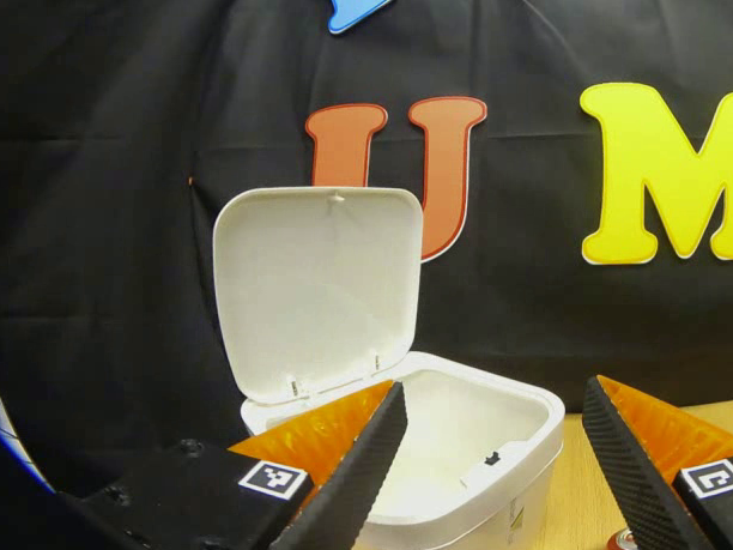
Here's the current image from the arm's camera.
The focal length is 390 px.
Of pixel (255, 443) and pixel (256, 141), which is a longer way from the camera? Pixel (256, 141)
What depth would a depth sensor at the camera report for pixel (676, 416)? 8.2 cm
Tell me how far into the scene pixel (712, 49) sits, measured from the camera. 29.0 cm
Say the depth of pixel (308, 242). 27.5 cm
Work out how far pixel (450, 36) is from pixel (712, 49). 42.9 cm
